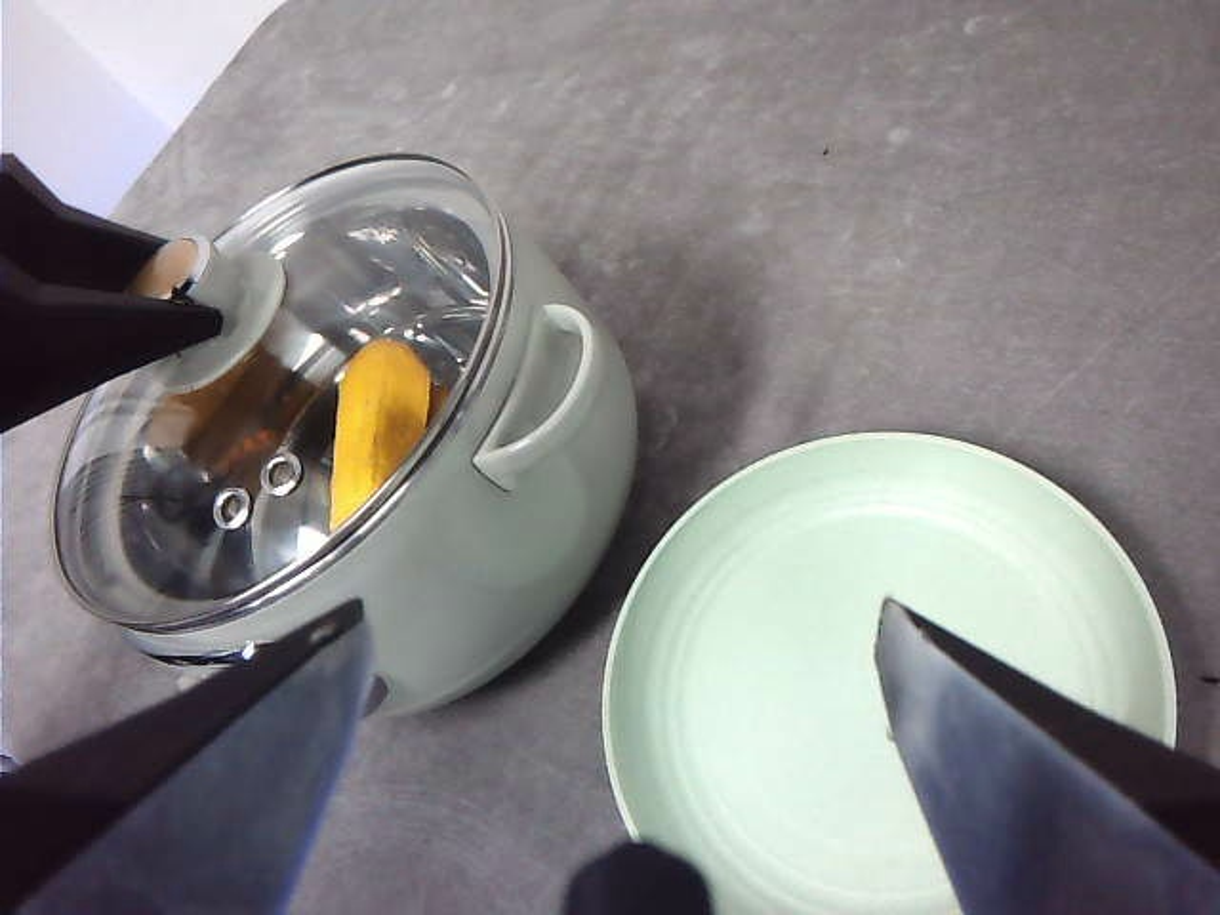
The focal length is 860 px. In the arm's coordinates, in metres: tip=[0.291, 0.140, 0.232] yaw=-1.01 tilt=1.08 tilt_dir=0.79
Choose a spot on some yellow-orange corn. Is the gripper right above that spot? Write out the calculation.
Yellow-orange corn: at (378, 424)
Spot straight below the gripper: (868, 895)
Offset right in the picture: about -0.180 m
Offset up in the picture: about 0.198 m
Picture right, in the arm's axes = (cos(yaw), sin(yaw)) = (cos(-1.01), sin(-1.01)) = (0.532, -0.847)
Picture up, in the arm's axes = (-sin(yaw), cos(yaw)) = (0.847, 0.532)
Move = offset right * picture right + offset up * picture up = -0.180 * (0.532, -0.847) + 0.198 * (0.847, 0.532) = (0.072, 0.258) m
New position = tip + move = (0.291, 0.140) + (0.072, 0.258) = (0.363, 0.398) m
Distance to move = sqrt(0.072^2 + 0.258^2) = 0.268 m
Lined up (within 0.02 m)? 0.268 >= 0.02, so no
